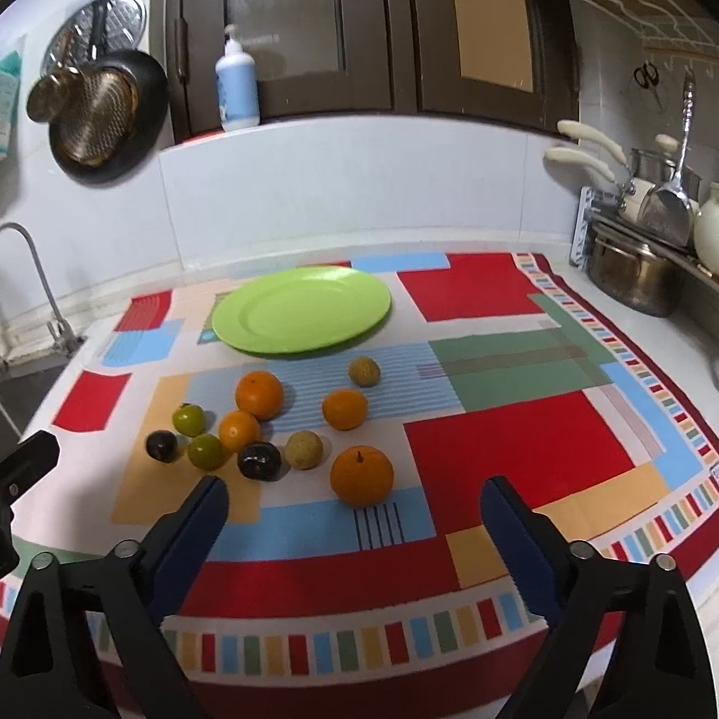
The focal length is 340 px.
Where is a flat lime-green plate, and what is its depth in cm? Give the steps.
Location: (302, 308)
Opposite edges: (211, 329), (390, 292)
Span in pixels = sqrt((390 - 211)^2 + (329 - 292)^2) = 183 px
True span ≈ 22.2 cm
Distance = focal length * true span / span in pixels = 340 * 22.2 / 183 = 41.2 cm
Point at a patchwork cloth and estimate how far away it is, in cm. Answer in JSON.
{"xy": [515, 443], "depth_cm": 24.6}
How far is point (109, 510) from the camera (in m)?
0.206
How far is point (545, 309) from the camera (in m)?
0.412
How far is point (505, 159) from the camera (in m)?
0.438
